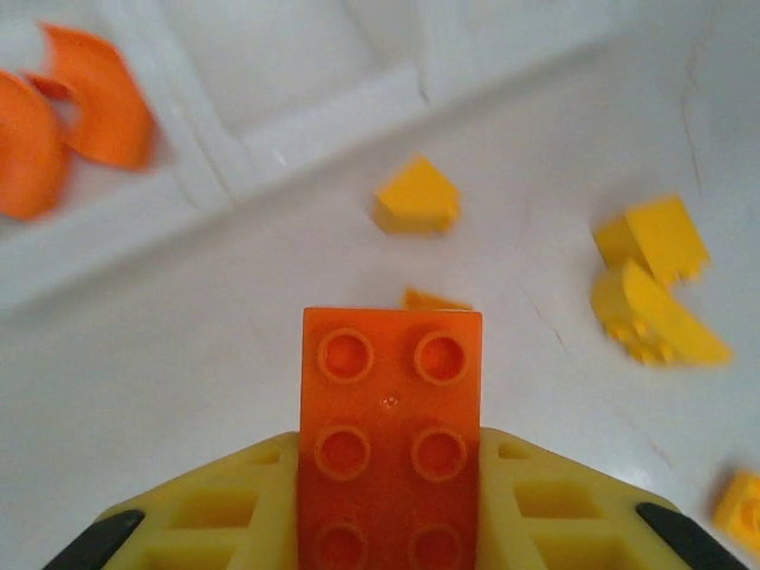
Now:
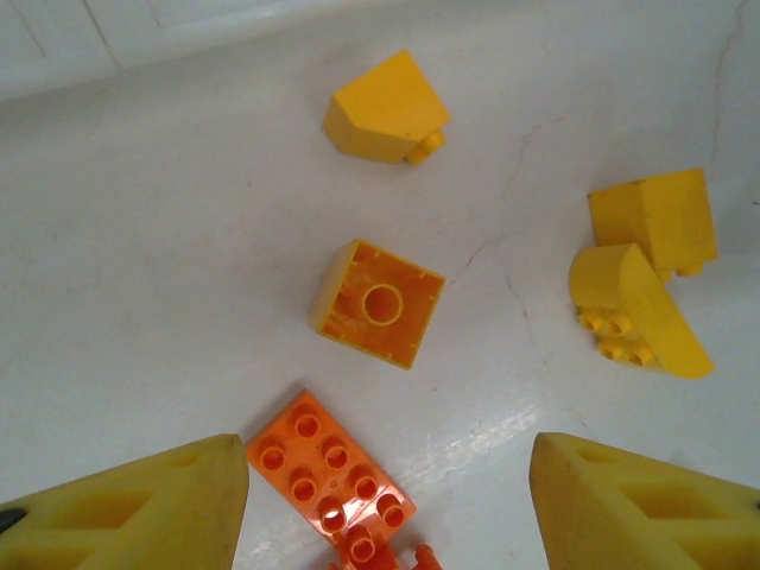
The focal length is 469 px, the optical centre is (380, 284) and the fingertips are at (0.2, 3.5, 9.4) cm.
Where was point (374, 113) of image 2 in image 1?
[406, 203]
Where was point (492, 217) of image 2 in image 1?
[513, 262]
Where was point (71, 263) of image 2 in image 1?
[208, 342]
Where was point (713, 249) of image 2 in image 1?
[705, 256]
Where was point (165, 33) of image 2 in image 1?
[264, 177]
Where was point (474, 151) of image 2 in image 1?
[489, 216]
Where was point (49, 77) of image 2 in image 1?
[197, 220]
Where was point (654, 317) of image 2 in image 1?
[665, 318]
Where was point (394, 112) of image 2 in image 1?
[419, 199]
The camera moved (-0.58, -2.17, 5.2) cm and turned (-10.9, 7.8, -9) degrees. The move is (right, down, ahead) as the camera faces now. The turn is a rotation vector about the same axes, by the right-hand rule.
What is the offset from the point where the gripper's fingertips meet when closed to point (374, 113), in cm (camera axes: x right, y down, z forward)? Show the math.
Same point in image 1: (406, 203)
Lens distortion: small
Corrected for the turn = (406, 203) rotated by (10.9, -7.8, 9) degrees = (362, 107)
Shift in x = 362 − 374 = -12 px
Pixels from centre = 362 − 380 = -18 px
Depth = (focal length × move right − pixels from centre × move ahead) ÷ shift = (469 × (-0.58) − (-18) × 5.2) ÷ (-12) = (-272.02 − (-93.6)) ÷ (-12) = -178.42 ÷ (-12) = 14.9 cm
Right of the camera = (x − centre x) × depth ÷ focal length = (374 − 380) × 14.9 ÷ 469 = -0.2 cm
Down from the camera = (y − centre y) × depth ÷ focal length = (113 − 284) × 14.9 ÷ 469 = -5.4 cm
From the fingertips = (right, down, depth) − fingertips = (-0.2, -5.4, 14.9) − (0.2, 3.5, 9.4) = (-0.4, -8.9, 5.5) cm
Between the fingers? no
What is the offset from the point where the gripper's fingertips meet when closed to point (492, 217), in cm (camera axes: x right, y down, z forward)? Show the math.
Same point in image 1: (513, 262)
Lens distortion: small
Corrected for the turn = (513, 262) rotated by (10.9, -7.8, 9) degrees = (457, 189)
Shift in x = 457 − 492 = -35 px
Pixels from centre = 457 − 380 = 77 px
Depth = (focal length × move right − pixels from centre × move ahead) ÷ shift = (469 × (-0.58) − 77 × 5.2) ÷ (-35) = (-272.02 − 400.4) ÷ (-35) = -672.42 ÷ (-35) = 19.2 cm
Right of the camera = (x − centre x) × depth ÷ focal length = (492 − 380) × 19.2 ÷ 469 = 4.6 cm
Down from the camera = (y − centre y) × depth ÷ focal length = (217 − 284) × 19.2 ÷ 469 = -2.7 cm
From the fingertips = (right, down, depth) − fingertips = (4.6, -2.7, 19.2) − (0.2, 3.5, 9.4) = (4.4, -6.2, 9.8) cm
Between the fingers? no
